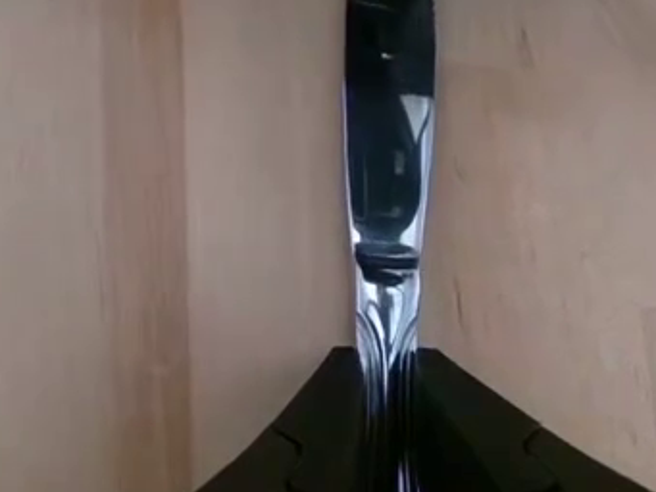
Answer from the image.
Measured from the camera, the farther of the spot at (466, 172) and the spot at (64, 202) is the spot at (466, 172).
The distance from the camera to the spot at (314, 414) is 3.1 inches.
From the lens, the spot at (410, 212) is about 4.4 inches away.
Measured from the camera, the spot at (283, 160) is 4.6 inches away.
Looking through the camera, the spot at (160, 150) is about 4.4 inches away.
Looking through the camera, the spot at (251, 410) is about 4.2 inches away.
